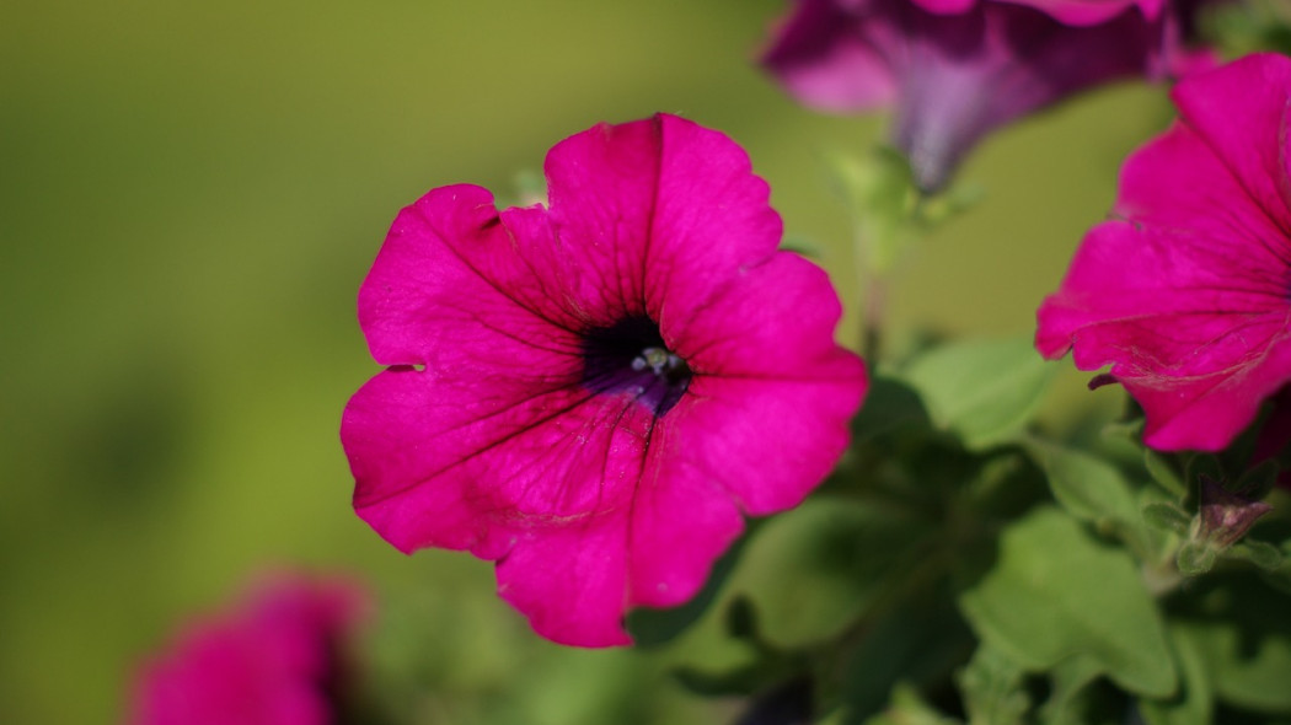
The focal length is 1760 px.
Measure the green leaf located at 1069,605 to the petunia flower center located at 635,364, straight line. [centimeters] 6.6
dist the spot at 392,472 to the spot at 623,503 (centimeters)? 2.8
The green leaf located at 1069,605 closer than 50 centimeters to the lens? yes
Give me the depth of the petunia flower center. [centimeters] 22.8
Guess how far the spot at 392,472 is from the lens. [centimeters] 20.9
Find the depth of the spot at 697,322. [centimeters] 20.7
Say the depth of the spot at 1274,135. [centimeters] 20.3
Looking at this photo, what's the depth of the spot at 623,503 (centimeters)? 20.5
